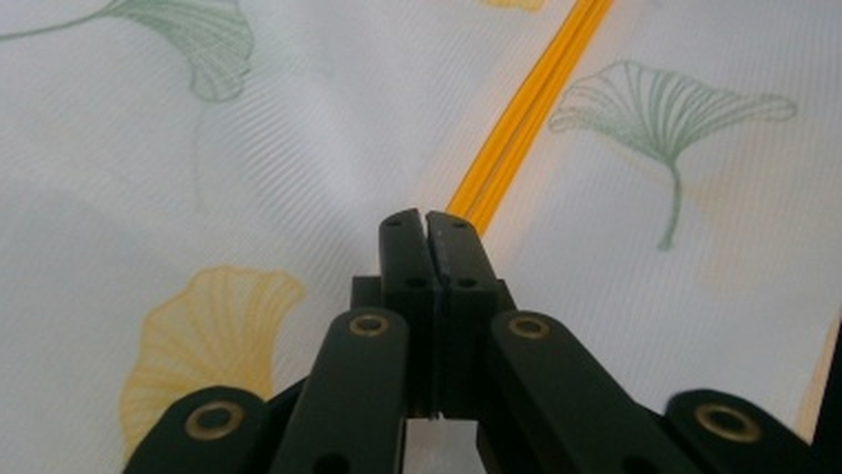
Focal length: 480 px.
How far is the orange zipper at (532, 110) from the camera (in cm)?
12.6
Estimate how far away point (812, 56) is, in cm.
15.5
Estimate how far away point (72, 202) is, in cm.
10.7
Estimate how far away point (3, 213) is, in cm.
10.4
